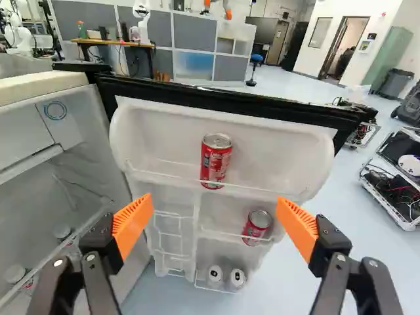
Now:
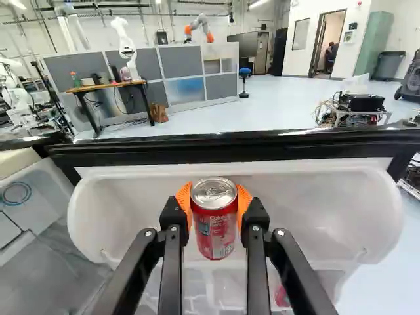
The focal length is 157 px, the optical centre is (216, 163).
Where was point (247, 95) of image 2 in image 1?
[254, 84]
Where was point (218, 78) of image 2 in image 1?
[228, 59]
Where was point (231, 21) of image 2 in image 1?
[254, 1]
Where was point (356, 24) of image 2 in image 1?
[375, 35]
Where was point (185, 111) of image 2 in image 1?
hidden
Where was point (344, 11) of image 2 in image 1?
[367, 19]
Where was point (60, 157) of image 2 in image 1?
[106, 85]
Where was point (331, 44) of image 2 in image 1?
[347, 50]
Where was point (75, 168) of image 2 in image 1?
[115, 96]
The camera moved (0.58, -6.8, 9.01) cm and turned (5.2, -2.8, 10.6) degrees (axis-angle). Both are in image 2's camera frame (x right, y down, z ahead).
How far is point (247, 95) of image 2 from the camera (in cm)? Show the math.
Match in image 1: (254, 84)
Lens distortion: small
Corrected for the turn = (254, 84) rotated by (-5.2, 2.8, -10.6) degrees = (247, 94)
Shift in y = 94 - 95 = -1 px, too small to triangulate
Depth by eye ≈ 417.9 cm
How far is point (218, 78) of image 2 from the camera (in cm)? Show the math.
Match in image 1: (228, 59)
Lens distortion: small
Corrected for the turn = (228, 59) rotated by (-5.2, 2.8, -10.6) degrees = (218, 77)
Shift in y = 77 - 78 = -1 px, too small to triangulate
Depth by eye ≈ 354.1 cm
